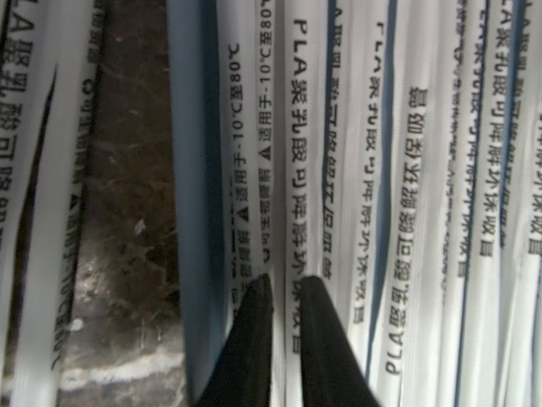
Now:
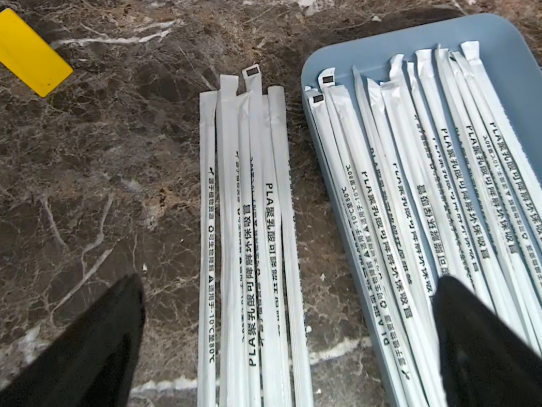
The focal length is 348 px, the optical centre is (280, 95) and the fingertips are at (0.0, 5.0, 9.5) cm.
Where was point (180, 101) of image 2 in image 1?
out of view
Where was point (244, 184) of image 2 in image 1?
out of view
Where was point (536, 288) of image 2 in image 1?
[539, 314]
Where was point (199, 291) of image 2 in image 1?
out of view
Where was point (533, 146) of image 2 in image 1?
out of view
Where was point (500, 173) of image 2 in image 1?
out of view
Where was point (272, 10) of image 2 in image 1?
out of view
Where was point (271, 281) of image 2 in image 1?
out of view
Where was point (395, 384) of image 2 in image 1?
out of view
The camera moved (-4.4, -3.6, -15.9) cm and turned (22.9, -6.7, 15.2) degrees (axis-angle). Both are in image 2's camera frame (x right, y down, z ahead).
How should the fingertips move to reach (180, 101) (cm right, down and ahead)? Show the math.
In image 1: out of view, so can't triangulate
Estimated depth ≈ 27.3 cm
Right of the camera = (x − centre x) × depth / focal length = (180 − 280) × 27.3 / 348 = -7.8 cm
Down from the camera = (y − centre y) × depth / focal length = (101 − 95) × 27.3 / 348 = 0.5 cm
Offset = (right, down, depth) − fingertips = (-7.8, 0.5, 27.3) − (0.0, 5.0, 9.5) = (-7.8, -4.5, 17.8) cm
Between the fingers? no
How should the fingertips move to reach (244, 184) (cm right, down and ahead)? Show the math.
In image 1: out of view, so can't triangulate
Estimated depth ≈ 24.9 cm
Right of the camera ≈ -2.5 cm
Down from the camera ≈ 6.0 cm
Offset = (right, down, depth) − fingertips = (-2.5, 6.0, 24.9) − (0.0, 5.0, 9.5) = (-2.5, 1.0, 15.4) cm
Between the fingers? no
